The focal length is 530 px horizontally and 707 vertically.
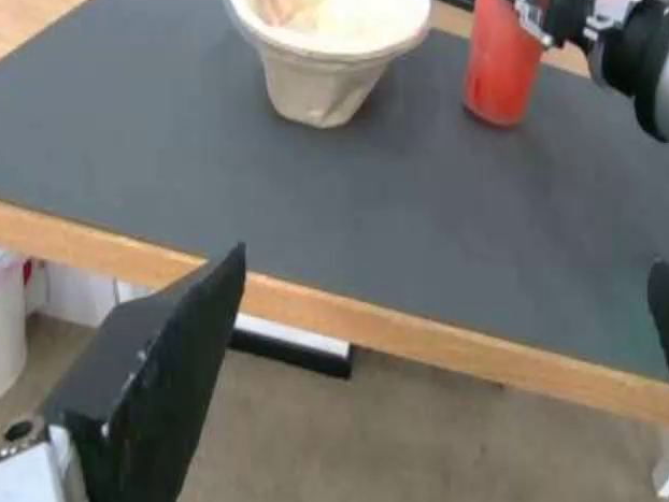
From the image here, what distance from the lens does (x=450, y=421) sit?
124.8cm

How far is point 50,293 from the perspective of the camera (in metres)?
1.250

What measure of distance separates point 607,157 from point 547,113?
0.069m

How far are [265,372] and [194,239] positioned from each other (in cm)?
102.2

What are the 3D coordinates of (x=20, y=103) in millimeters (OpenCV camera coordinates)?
(-197, -70, 363)

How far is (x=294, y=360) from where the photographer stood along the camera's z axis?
131.9 cm

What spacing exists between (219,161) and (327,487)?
87.1 cm

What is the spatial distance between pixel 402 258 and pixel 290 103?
12.8 centimetres

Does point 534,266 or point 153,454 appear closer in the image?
point 153,454

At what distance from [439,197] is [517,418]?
104.7 centimetres

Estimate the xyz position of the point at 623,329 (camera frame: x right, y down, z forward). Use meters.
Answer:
(0.185, 0.038, 0.314)

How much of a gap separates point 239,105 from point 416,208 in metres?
0.149

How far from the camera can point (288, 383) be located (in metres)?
1.288

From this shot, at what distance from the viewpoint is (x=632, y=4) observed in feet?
1.011

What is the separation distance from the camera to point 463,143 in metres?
0.432

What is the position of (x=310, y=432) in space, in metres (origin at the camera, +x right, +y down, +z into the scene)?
(-0.053, 0.314, 1.202)

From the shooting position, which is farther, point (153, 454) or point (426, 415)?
point (426, 415)

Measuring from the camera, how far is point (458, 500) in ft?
3.664

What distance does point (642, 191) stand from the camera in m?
0.431

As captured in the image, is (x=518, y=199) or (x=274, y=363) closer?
(x=518, y=199)

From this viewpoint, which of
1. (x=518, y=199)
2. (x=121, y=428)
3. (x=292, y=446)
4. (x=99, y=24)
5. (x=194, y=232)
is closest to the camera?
(x=121, y=428)

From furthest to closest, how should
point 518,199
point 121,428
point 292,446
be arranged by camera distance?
point 292,446, point 518,199, point 121,428

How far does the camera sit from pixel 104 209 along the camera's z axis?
1.030 feet
